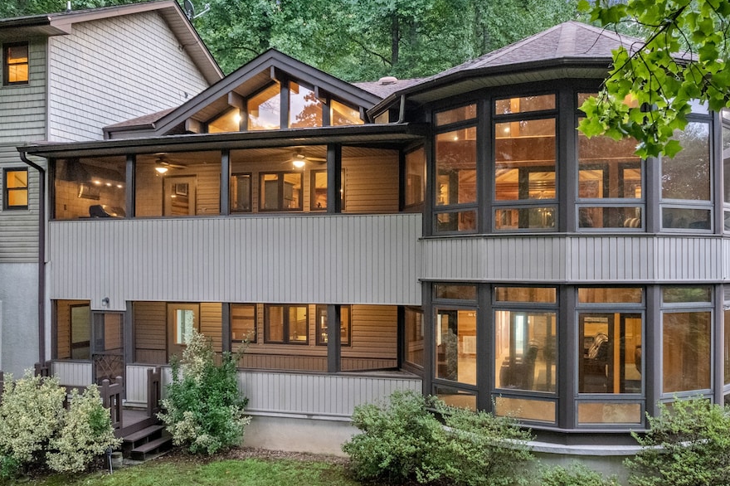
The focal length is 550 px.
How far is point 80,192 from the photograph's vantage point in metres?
12.5

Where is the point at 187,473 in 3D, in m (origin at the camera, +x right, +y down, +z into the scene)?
(-2.84, 3.73, 8.97)

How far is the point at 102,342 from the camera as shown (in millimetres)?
12000

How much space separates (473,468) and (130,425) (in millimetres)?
6256

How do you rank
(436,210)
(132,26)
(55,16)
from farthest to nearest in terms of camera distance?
(132,26), (55,16), (436,210)

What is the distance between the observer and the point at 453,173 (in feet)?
29.5

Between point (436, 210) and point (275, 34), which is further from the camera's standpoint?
point (275, 34)

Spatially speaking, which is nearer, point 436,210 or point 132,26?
point 436,210

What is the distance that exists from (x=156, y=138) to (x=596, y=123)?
9.39m

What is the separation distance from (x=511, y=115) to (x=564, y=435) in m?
4.83

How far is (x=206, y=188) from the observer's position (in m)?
14.5

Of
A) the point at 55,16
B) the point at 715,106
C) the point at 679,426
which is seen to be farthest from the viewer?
the point at 55,16

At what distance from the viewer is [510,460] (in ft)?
24.5

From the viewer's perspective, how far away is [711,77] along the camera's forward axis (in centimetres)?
387

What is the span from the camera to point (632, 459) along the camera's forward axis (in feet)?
24.3

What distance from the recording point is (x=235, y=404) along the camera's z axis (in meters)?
10.3

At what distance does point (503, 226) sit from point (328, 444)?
16.9ft

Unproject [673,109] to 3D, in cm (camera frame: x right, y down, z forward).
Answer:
(240, -104, 411)

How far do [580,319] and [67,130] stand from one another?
11.4m

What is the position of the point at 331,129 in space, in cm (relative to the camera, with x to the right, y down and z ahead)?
(-60, -209, 1032)

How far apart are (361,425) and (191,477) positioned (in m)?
2.81

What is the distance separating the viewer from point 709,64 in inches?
151
